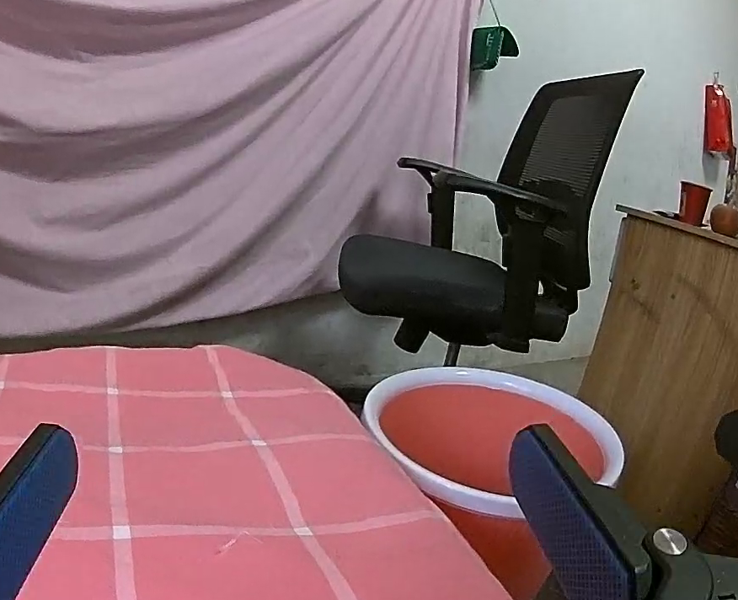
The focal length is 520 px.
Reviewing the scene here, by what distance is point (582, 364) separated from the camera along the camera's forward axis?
205.6 cm

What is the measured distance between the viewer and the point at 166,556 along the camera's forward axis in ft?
0.742

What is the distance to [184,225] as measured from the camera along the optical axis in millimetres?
1135

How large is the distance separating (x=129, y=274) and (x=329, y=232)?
20.25 inches

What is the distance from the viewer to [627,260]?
91.3 centimetres

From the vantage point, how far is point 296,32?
3.718 ft

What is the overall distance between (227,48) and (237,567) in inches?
44.72

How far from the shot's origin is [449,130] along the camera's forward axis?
4.529ft

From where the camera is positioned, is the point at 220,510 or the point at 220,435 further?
the point at 220,435

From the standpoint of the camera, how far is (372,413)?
49.4cm

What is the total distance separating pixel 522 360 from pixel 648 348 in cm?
108.7

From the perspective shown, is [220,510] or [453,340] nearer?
[220,510]

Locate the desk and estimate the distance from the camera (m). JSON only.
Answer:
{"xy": [201, 515], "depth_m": 0.268}

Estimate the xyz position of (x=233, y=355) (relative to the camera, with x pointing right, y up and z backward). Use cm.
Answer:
(-14.0, -5.8, -52.5)

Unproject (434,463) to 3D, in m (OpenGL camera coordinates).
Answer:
(0.085, -0.202, -0.620)

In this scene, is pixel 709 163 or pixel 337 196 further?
pixel 709 163

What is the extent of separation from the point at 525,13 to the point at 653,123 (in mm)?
947

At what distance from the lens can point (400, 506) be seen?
32.1 cm
